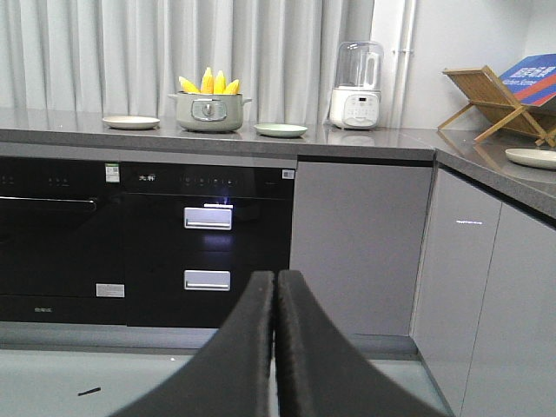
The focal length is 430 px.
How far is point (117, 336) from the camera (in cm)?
163.3
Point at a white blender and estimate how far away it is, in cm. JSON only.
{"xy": [356, 93], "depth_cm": 181.1}
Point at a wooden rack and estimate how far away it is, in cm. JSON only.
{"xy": [483, 89], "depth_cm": 169.7}
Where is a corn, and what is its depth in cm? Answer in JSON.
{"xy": [207, 86], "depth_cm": 165.2}
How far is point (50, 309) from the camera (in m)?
1.579
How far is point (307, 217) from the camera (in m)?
1.507
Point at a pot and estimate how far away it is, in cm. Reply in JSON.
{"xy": [200, 112], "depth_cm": 149.0}
